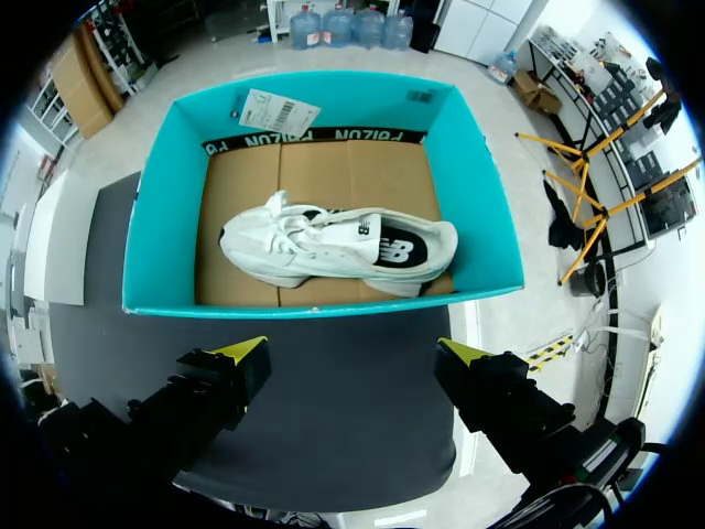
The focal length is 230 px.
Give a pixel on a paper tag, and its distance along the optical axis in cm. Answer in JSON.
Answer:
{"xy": [275, 109], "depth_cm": 27.3}

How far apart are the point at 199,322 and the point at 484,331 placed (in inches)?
50.83

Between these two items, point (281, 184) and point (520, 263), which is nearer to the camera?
point (520, 263)

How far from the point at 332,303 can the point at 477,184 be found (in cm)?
24.4

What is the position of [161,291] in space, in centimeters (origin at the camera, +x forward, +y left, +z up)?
(21.0, 23.5, -3.8)

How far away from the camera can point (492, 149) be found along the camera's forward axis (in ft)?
4.531

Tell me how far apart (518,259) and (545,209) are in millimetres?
1787

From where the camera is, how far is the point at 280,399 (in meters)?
0.281

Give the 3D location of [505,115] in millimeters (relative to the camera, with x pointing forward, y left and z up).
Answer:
(1518, -1399, 1346)

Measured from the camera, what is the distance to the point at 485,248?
0.246 meters

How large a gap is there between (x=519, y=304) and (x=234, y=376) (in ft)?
5.040

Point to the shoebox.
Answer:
(332, 301)

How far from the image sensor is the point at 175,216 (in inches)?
9.81

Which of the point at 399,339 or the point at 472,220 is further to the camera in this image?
the point at 399,339

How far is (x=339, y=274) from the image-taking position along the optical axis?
246 millimetres

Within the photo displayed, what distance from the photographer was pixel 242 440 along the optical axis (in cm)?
25.7

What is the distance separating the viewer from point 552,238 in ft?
4.127

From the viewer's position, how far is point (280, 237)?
23.8 centimetres

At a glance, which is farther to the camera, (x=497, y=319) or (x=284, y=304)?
(x=497, y=319)
